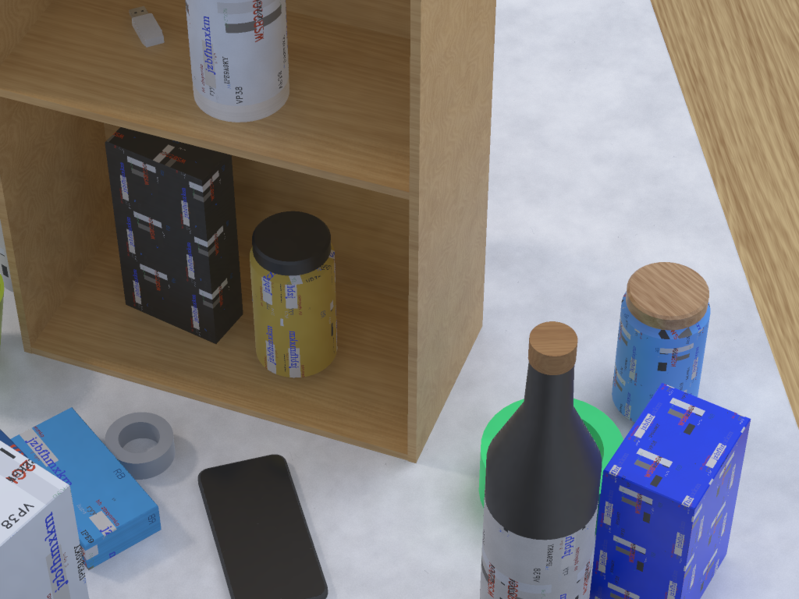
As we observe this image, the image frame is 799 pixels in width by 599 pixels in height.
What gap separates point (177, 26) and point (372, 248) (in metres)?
0.265

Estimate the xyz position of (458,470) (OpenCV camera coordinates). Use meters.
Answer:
(0.045, 0.132, 1.615)

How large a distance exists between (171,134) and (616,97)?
0.589 m

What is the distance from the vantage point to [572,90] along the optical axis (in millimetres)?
1940

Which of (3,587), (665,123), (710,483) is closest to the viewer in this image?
(3,587)

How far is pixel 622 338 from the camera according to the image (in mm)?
1601

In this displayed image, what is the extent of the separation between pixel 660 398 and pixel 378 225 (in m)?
0.327

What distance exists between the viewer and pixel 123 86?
150.3 centimetres

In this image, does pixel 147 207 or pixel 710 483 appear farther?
pixel 147 207

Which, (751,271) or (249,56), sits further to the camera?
(751,271)

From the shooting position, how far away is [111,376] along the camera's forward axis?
168.4 centimetres

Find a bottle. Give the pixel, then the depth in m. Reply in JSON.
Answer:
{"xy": [541, 483], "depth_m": 1.346}

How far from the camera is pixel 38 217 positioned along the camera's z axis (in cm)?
164.8

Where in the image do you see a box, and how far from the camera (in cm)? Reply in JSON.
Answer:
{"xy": [94, 486], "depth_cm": 156.6}

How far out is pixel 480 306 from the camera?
169.7cm

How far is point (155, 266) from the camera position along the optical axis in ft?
5.492

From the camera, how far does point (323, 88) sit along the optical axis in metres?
1.502

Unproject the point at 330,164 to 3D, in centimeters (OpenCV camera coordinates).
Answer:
(-4.7, -9.3, 144.5)

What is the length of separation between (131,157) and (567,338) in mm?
452
